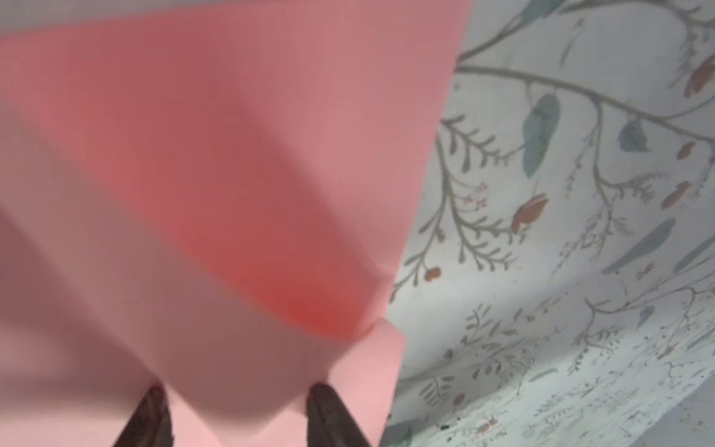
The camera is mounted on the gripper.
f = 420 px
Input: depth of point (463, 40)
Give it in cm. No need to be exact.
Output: Around 8 centimetres.
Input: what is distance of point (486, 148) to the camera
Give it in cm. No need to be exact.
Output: I'd say 10 centimetres.
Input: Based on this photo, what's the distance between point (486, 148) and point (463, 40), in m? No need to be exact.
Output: 0.03 metres or so.
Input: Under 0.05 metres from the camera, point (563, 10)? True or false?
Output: false
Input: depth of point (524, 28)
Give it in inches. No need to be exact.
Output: Roughly 3 inches.
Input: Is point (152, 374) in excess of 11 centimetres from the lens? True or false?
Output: false
